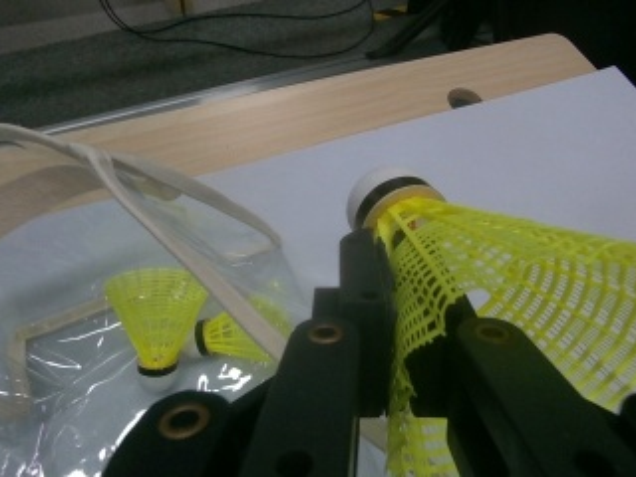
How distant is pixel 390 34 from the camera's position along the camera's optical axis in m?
1.615

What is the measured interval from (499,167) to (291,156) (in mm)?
229

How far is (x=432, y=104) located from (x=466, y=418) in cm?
50.9

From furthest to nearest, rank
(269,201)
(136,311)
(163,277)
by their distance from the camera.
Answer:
(269,201)
(163,277)
(136,311)

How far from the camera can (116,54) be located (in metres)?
1.365

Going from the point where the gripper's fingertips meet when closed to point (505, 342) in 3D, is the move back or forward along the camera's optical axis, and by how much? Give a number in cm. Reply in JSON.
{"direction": "back", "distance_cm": 4.4}

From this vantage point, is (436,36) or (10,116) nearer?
(10,116)

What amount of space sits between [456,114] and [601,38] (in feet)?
3.028

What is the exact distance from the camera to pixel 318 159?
1.413ft

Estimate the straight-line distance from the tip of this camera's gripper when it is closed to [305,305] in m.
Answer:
0.251

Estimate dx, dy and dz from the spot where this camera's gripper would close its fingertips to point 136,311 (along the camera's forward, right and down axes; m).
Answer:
(0.173, -0.133, 0.039)

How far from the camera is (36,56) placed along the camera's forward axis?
4.309ft

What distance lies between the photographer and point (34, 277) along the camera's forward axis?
338 millimetres

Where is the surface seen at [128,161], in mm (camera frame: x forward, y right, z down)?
(202, -87, -35)

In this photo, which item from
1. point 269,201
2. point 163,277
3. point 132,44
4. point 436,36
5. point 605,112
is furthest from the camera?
point 436,36

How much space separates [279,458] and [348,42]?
1.689 meters

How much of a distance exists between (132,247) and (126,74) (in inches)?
46.38

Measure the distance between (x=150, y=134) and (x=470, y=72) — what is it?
407 mm

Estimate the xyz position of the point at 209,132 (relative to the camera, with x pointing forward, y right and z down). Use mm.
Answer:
(452, -111, -110)

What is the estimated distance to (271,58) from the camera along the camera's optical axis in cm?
146.5

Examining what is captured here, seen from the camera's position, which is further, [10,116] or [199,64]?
[199,64]

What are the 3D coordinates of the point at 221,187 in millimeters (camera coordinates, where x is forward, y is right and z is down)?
(400, -87, -46)

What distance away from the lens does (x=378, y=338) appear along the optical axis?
81 mm

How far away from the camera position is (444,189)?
0.437 meters

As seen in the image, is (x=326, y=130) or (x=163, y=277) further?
(x=326, y=130)

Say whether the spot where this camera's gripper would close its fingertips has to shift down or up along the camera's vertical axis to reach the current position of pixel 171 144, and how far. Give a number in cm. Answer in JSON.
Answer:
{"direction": "up", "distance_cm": 10.2}

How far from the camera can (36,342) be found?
1.029ft
